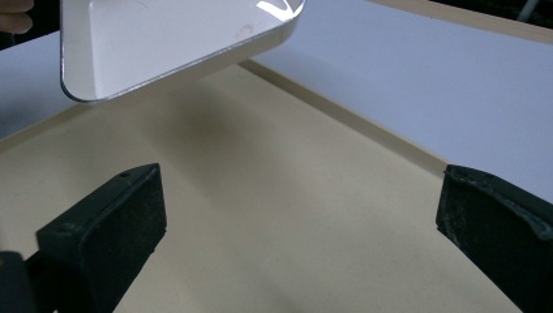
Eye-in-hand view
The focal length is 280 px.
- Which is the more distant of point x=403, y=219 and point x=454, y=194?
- Point x=403, y=219.
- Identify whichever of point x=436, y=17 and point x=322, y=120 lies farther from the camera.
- Point x=436, y=17.
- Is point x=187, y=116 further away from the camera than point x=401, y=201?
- Yes.
